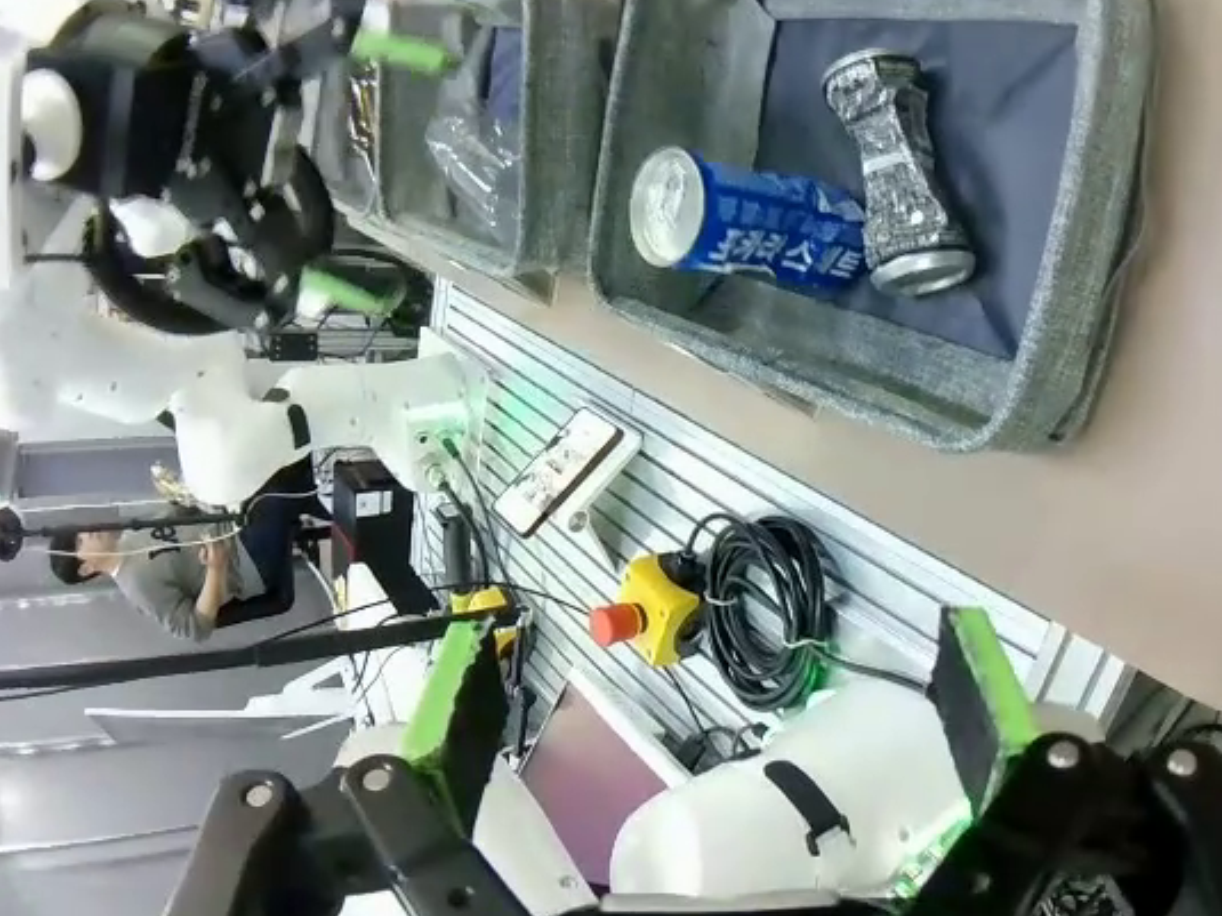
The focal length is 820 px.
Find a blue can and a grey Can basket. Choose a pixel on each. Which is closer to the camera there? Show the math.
Blue can: pixel (706, 215), depth ≈ 35.6 cm
Grey Can basket: pixel (711, 3), depth ≈ 46.8 cm
Compare the depths: 35.6 < 46.8
Closer: blue can
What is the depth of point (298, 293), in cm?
29.8
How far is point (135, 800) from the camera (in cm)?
244.3
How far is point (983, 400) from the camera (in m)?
0.371
